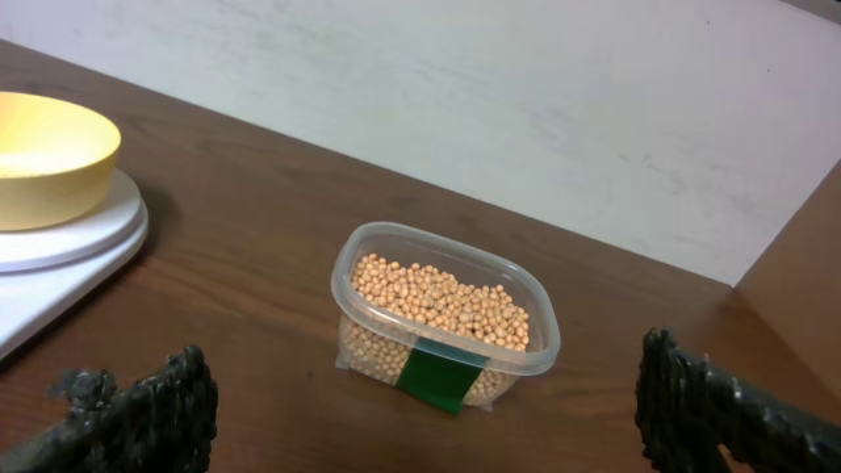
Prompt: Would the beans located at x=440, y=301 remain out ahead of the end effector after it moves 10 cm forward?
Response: Yes

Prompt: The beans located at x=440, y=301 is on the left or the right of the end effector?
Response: right

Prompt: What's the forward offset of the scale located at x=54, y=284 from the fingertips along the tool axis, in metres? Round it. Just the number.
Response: 0.15

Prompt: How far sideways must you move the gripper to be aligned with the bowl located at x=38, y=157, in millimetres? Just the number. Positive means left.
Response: +280

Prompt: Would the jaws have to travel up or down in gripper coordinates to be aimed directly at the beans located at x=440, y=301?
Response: down

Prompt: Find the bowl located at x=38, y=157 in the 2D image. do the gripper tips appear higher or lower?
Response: Lower

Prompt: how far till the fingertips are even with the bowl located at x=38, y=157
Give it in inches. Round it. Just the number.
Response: 9

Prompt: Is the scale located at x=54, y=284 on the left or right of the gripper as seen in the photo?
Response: left

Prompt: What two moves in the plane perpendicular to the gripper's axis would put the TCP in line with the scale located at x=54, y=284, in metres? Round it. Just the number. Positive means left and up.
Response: +0.22, -0.06

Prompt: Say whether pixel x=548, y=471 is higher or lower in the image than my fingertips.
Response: Lower

